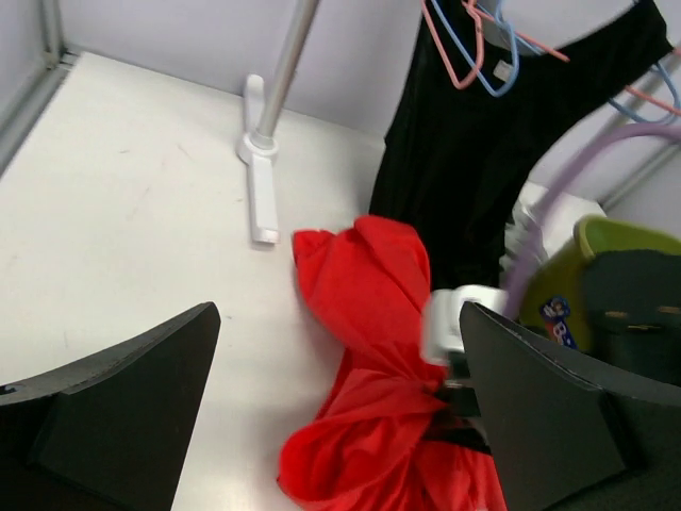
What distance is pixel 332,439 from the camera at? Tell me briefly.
Measured from the camera, pixel 332,439 is 0.358 metres away.
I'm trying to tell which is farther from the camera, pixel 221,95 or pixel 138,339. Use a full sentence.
Comparing how far pixel 221,95 and pixel 138,339 are from the camera, the farther is pixel 221,95.
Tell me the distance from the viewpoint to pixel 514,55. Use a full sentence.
The distance from the camera to pixel 514,55 comes out to 0.495 metres.
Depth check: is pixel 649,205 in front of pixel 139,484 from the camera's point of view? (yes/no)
no
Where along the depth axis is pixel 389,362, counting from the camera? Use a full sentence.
The estimated depth of pixel 389,362 from the camera is 0.417 metres.
